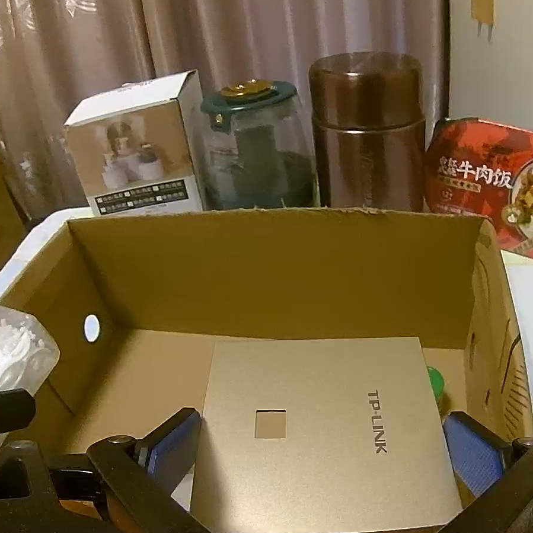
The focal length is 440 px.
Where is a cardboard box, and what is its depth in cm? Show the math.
Position in the image: (310, 426)
Edge pixels: (199, 438), (443, 436)
Size in the image = √((443 − 199)² + (438 − 436)²) = 244 px
Actual size ≈ 6.9 cm
Depth = focal length × actual size / size in the image = 440 × 6.9 / 244 = 12.4 cm
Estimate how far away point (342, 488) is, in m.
0.109
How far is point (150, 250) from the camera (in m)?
0.333
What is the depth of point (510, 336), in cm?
19.5
